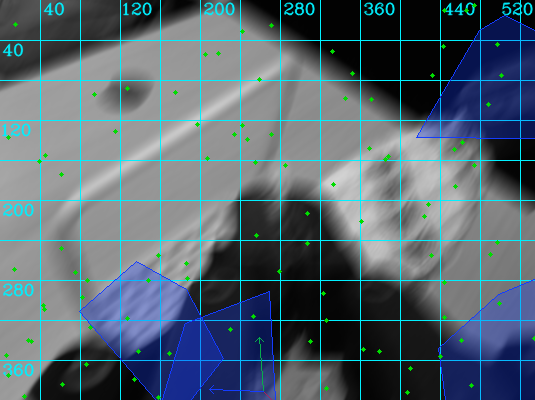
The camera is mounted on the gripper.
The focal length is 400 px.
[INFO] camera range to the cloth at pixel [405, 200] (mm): 128
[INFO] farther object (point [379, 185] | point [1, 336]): point [1, 336]
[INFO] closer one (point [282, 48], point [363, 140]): point [363, 140]
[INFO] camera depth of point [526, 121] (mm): 135
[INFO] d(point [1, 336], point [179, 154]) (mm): 220
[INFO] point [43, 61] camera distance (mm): 1276
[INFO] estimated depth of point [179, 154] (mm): 405
